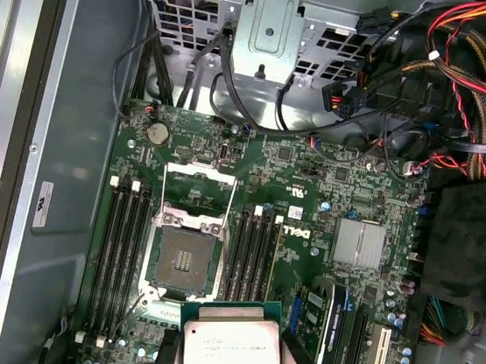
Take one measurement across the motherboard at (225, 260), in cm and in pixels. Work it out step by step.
Real size ≈ 30.7 cm
Edge pixels: (94, 233), (407, 299)
Size in the image = √((407 − 94)² + (299 − 233)²) = 320 px
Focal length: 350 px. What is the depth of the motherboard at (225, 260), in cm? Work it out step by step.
Distance from the camera = focal length × real size / size in the image = 350 × 30.7 / 320 = 33.6 cm
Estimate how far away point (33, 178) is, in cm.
18.4
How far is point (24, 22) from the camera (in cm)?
36.1
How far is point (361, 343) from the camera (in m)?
0.322
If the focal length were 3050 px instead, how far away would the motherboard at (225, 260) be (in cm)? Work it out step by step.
Distance from the camera = focal length × real size / size in the image = 3050 × 30.7 / 320 = 292.6 cm
